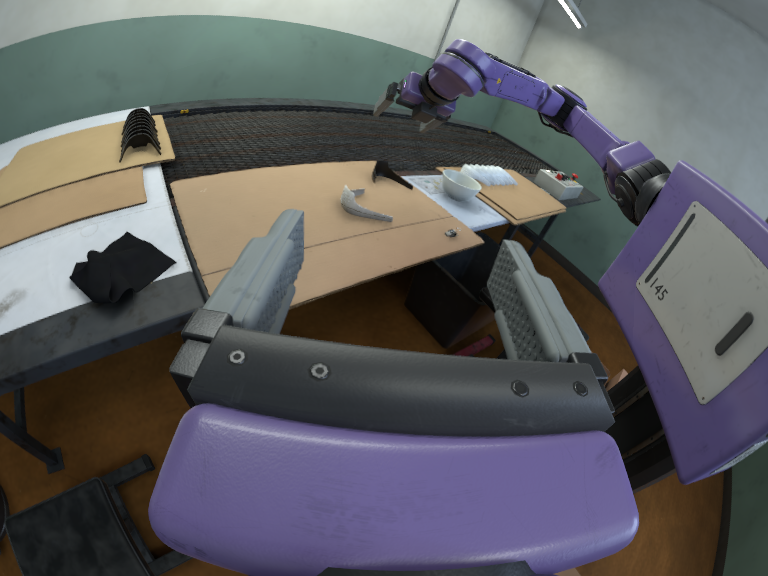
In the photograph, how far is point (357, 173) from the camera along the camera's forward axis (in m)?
0.729

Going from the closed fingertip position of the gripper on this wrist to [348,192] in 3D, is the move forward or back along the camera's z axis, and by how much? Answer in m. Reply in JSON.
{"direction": "forward", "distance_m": 0.404}

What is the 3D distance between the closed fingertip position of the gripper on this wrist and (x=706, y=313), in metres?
0.352

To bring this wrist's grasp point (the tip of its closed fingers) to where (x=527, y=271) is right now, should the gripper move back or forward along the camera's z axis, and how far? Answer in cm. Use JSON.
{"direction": "back", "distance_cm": 2.8}

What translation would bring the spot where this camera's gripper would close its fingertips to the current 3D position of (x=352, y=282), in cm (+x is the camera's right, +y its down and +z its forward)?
(-5.3, 1.1, 29.2)

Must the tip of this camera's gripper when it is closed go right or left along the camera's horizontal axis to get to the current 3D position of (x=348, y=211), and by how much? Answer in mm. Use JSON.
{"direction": "left", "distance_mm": 74}

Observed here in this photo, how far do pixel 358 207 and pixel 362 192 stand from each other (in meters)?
0.102

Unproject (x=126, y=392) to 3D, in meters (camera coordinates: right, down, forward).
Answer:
(-0.898, 0.365, 0.816)

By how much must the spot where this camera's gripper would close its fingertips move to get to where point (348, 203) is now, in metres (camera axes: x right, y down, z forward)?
(-0.073, -0.135, 0.412)

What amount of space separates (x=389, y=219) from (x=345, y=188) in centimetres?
10.1

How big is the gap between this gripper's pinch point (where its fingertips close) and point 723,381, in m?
0.349

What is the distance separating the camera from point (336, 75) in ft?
4.667

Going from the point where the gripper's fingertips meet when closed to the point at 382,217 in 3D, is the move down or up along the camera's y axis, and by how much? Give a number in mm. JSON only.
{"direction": "up", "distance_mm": 112}

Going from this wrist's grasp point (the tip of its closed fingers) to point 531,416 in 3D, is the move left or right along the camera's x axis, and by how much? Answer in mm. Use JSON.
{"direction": "right", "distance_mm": 22}

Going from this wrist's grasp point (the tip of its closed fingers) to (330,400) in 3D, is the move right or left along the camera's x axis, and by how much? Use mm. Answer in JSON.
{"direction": "left", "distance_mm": 19}

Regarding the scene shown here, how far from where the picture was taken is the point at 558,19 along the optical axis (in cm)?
171.2

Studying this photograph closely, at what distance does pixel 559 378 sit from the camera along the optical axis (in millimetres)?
67

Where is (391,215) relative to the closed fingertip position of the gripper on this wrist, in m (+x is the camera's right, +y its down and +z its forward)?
(0.006, -0.124, 0.466)

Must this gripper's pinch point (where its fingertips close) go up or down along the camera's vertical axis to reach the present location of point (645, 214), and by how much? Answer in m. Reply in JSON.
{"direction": "up", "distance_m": 0.086}

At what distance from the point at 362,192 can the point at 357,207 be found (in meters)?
0.102
